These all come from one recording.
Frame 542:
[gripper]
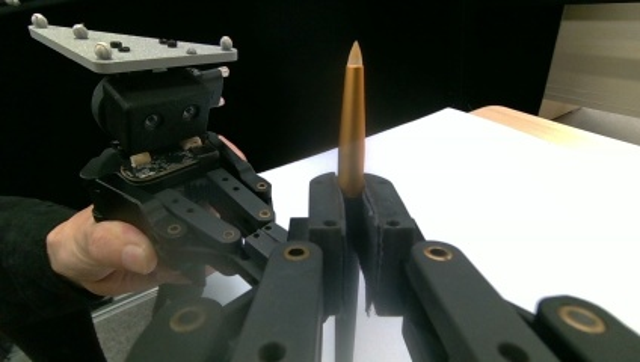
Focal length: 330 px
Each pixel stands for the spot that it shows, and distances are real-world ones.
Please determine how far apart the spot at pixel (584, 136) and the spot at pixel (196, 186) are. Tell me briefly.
Best guess: 54.0 cm.
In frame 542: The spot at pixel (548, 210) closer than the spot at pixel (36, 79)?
Yes.
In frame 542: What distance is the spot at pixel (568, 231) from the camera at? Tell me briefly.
Around 30.2 cm.
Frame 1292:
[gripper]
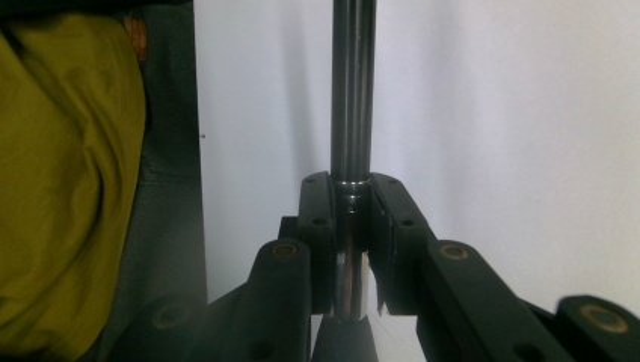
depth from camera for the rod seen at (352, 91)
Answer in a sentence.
That's 8.2 cm.
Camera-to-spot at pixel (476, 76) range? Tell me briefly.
Roughly 17.5 cm from the viewpoint.
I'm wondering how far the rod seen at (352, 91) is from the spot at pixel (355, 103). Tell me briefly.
Close to 0.3 cm.
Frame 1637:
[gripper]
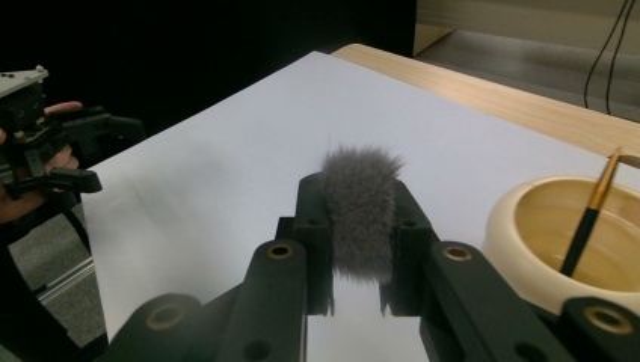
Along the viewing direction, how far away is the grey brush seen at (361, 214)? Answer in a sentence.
It's roughly 8.2 cm from the lens.
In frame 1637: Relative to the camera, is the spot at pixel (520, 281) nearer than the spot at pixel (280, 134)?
Yes.
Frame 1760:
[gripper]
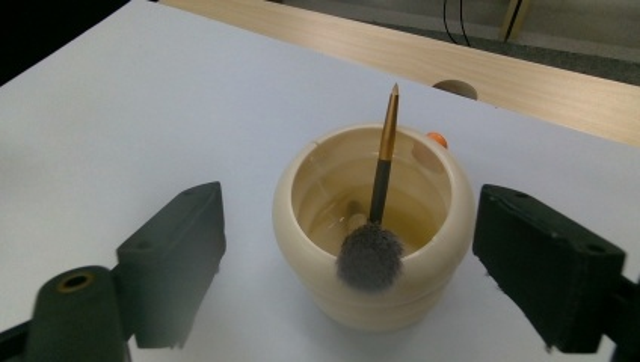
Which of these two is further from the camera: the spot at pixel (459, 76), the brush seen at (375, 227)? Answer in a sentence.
I'd go with the spot at pixel (459, 76).
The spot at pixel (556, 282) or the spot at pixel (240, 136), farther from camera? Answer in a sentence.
I think the spot at pixel (240, 136).
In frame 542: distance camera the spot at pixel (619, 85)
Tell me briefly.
Roughly 124.8 cm from the viewpoint.
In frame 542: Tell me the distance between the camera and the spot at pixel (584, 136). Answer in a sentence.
I'd say 47.0 cm.
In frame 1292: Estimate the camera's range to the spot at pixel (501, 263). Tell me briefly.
17.2 cm.
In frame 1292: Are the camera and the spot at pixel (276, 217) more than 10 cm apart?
Yes.
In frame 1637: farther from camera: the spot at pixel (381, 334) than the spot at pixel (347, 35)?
No.
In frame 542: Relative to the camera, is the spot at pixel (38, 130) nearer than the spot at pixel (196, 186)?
No.
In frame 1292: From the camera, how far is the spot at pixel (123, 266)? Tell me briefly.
26.1 cm from the camera.
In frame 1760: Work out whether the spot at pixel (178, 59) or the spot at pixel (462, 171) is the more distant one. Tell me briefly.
Farther: the spot at pixel (178, 59)
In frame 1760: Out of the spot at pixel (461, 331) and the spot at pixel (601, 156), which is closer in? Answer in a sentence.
The spot at pixel (461, 331) sits closer.
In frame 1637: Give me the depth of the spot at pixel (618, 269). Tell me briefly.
About 22.7 cm from the camera.
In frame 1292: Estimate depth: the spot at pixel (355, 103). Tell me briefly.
About 8.3 cm from the camera.
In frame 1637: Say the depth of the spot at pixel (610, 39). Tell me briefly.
Approximately 114.7 cm.
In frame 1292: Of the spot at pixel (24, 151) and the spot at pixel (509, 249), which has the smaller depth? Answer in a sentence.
The spot at pixel (509, 249) is nearer.
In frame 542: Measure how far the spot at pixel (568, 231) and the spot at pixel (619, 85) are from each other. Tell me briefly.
Roughly 138.0 cm in a straight line.
